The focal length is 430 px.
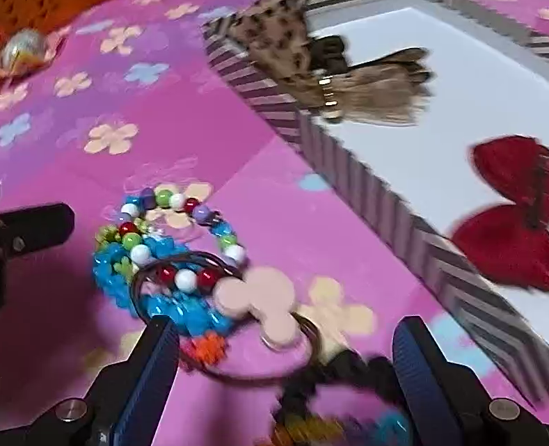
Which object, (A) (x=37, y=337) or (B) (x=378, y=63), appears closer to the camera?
(A) (x=37, y=337)

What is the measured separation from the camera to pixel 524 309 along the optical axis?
0.167m

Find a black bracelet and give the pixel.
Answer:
(344, 425)

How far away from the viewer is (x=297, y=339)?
6.65 inches

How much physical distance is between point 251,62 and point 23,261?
0.586 feet

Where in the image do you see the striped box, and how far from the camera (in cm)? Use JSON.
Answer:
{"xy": [344, 167], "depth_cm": 19.9}

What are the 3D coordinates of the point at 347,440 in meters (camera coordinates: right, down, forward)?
(0.025, 0.075, 0.133)

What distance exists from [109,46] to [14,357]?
0.318 metres

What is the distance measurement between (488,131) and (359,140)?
8.8cm

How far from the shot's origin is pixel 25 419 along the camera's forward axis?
0.496 feet

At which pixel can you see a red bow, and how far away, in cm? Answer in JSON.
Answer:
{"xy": [525, 223], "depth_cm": 17.7}

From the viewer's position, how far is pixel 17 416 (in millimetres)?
152

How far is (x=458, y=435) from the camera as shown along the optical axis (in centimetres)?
6.8

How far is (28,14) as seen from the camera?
1.380 feet

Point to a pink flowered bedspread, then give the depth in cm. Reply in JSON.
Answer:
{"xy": [10, 404], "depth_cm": 15.6}

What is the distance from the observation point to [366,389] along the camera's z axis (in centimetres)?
15.4

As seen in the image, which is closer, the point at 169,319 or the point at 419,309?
the point at 169,319

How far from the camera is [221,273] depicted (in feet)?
0.582

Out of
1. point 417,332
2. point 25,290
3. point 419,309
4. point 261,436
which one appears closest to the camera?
point 417,332

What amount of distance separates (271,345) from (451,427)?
10.1cm

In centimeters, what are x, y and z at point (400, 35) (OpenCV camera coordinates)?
(11.1, -16.6, 34.3)
